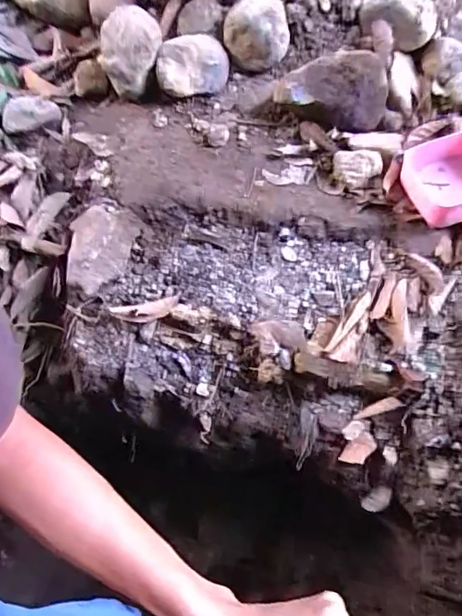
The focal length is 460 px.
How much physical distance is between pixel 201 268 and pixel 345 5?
0.505 metres

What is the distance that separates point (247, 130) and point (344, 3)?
0.263 metres

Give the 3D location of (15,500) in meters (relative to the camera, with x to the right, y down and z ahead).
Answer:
(-0.178, 0.159, 0.382)

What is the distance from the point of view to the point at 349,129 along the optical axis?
2.398ft

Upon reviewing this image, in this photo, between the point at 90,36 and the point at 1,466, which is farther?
the point at 90,36

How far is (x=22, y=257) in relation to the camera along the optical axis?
76.8 centimetres

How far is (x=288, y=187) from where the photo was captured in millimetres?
696

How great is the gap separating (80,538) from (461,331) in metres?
0.491

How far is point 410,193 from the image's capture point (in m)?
0.671

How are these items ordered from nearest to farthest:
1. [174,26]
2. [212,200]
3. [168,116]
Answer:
[212,200] < [168,116] < [174,26]

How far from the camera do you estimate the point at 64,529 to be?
1.231 feet

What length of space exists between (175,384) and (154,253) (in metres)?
0.199

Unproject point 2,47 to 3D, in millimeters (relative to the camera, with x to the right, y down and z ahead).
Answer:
(-420, -479, 841)

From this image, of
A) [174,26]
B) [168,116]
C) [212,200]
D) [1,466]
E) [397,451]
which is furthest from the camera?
[174,26]

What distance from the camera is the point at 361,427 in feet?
2.061

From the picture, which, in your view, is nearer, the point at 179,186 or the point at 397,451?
the point at 397,451

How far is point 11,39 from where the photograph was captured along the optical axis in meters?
0.845

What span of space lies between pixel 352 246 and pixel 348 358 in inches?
6.51

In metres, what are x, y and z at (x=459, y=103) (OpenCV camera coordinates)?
(0.353, -0.317, 0.711)

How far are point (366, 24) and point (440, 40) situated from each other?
0.126m

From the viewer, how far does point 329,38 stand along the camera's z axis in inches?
30.62

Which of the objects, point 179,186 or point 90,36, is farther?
point 90,36

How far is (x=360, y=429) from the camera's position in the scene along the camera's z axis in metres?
0.629
